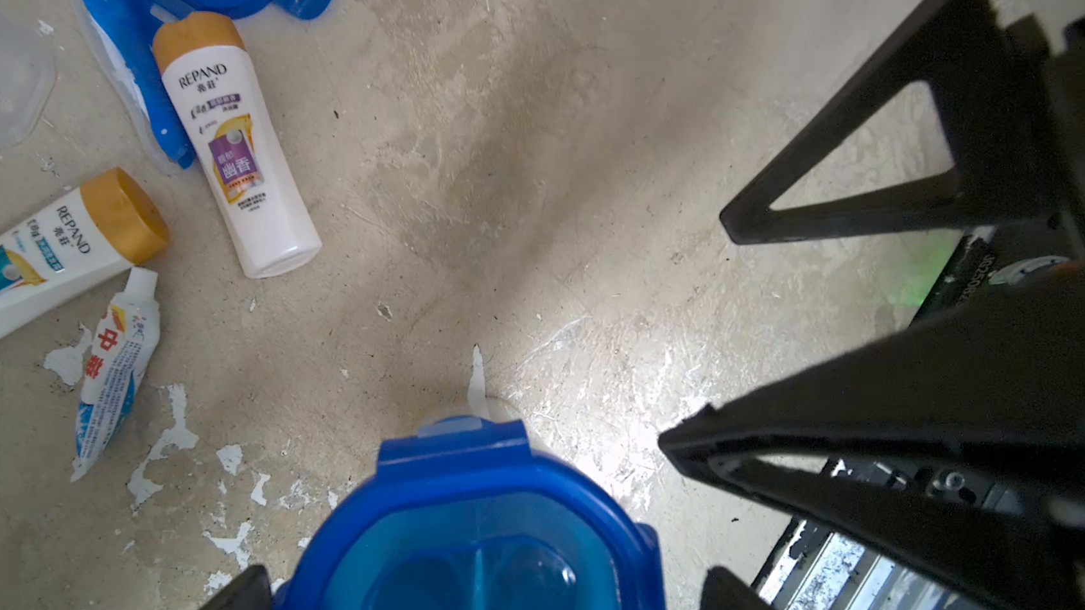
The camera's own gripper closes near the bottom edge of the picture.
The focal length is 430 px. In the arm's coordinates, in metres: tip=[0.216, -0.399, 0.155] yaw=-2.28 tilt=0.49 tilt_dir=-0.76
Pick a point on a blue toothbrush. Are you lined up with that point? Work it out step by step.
Blue toothbrush: at (131, 68)
Spot straight below the gripper: (480, 453)
Offset right in the image ≈ -0.176 m
Offset up in the image ≈ 0.186 m
Image right, in the arm's axes = (cos(yaw), sin(yaw)) = (cos(-2.28), sin(-2.28)) = (-0.651, -0.759)
Image up, in the arm's axes = (-sin(yaw), cos(yaw)) = (0.759, -0.651)
Move = offset right * image right + offset up * image up = -0.176 * (-0.651, -0.759) + 0.186 * (0.759, -0.651) = (0.256, 0.012) m
Goal = tip + move = (0.216, -0.399) + (0.256, 0.012) = (0.472, -0.387) m
Length of the move = sqrt(0.256^2 + 0.012^2) = 0.256 m
Lined up (within 0.02 m)? 0.256 >= 0.02, so no
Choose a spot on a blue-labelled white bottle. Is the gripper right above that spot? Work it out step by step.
Blue-labelled white bottle: at (28, 270)
Spot straight below the gripper: (480, 453)
Offset right in the image ≈ -0.215 m
Offset up in the image ≈ 0.089 m
Image right, in the arm's axes = (cos(yaw), sin(yaw)) = (cos(-2.28), sin(-2.28)) = (-0.651, -0.759)
Image up, in the arm's axes = (-sin(yaw), cos(yaw)) = (0.759, -0.651)
Move = offset right * image right + offset up * image up = -0.215 * (-0.651, -0.759) + 0.089 * (0.759, -0.651) = (0.208, 0.105) m
Goal = tip + move = (0.216, -0.399) + (0.208, 0.105) = (0.424, -0.294) m
Length of the move = sqrt(0.208^2 + 0.105^2) = 0.233 m
Lined up (within 0.02 m)? 0.233 >= 0.02, so no
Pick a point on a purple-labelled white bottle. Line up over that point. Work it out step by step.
Purple-labelled white bottle: at (239, 148)
Spot straight below the gripper: (480, 453)
Offset right in the image ≈ -0.115 m
Offset up in the image ≈ 0.143 m
Image right, in the arm's axes = (cos(yaw), sin(yaw)) = (cos(-2.28), sin(-2.28)) = (-0.651, -0.759)
Image up, in the arm's axes = (-sin(yaw), cos(yaw)) = (0.759, -0.651)
Move = offset right * image right + offset up * image up = -0.115 * (-0.651, -0.759) + 0.143 * (0.759, -0.651) = (0.183, -0.006) m
Goal = tip + move = (0.216, -0.399) + (0.183, -0.006) = (0.399, -0.405) m
Length of the move = sqrt(0.183^2 + (-0.006)^2) = 0.183 m
Lined up already (within 0.02 m)? 0.183 >= 0.02, so no
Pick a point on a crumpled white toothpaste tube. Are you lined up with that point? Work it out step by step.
Crumpled white toothpaste tube: at (115, 361)
Spot straight below the gripper: (480, 453)
Offset right in the image ≈ -0.184 m
Offset up in the image ≈ 0.048 m
Image right, in the arm's axes = (cos(yaw), sin(yaw)) = (cos(-2.28), sin(-2.28)) = (-0.651, -0.759)
Image up, in the arm's axes = (-sin(yaw), cos(yaw)) = (0.759, -0.651)
Move = offset right * image right + offset up * image up = -0.184 * (-0.651, -0.759) + 0.048 * (0.759, -0.651) = (0.156, 0.108) m
Goal = tip + move = (0.216, -0.399) + (0.156, 0.108) = (0.372, -0.291) m
Length of the move = sqrt(0.156^2 + 0.108^2) = 0.190 m
Lined up (within 0.02 m)? 0.190 >= 0.02, so no
